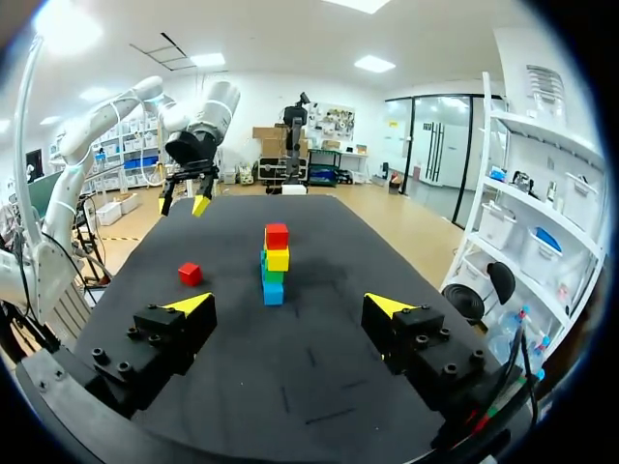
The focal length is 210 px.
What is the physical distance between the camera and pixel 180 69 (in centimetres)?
281.0

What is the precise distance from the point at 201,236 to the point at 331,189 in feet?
11.942

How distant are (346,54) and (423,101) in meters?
1.921

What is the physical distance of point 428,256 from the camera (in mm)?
1864

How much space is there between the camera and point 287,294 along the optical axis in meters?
0.341

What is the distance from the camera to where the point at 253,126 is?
3975mm

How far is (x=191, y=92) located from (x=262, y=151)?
2.282 m

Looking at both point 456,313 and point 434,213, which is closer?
point 456,313

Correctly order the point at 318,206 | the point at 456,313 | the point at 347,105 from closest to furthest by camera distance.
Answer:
1. the point at 456,313
2. the point at 318,206
3. the point at 347,105

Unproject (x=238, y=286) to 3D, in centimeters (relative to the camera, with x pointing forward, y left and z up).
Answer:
(34.8, 10.3, -11.2)

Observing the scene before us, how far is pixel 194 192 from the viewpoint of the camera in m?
3.131

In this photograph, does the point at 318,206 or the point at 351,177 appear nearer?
the point at 318,206

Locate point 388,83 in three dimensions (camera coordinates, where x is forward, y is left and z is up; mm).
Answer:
(3582, -2170, 3311)

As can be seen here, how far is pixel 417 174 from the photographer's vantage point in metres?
3.744

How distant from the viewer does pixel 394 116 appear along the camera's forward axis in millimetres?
4145

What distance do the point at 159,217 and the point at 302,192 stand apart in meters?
2.010

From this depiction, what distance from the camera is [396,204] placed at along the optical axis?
3.428m

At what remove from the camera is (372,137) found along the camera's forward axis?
4584 millimetres

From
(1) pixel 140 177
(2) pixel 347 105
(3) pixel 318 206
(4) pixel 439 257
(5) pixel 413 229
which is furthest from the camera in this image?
(2) pixel 347 105

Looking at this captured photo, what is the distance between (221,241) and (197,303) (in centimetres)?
42.8

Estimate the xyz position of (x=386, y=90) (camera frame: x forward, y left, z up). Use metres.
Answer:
(4.067, -2.346, 3.479)

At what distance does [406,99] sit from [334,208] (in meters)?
4.702

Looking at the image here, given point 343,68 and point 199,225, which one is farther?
point 343,68
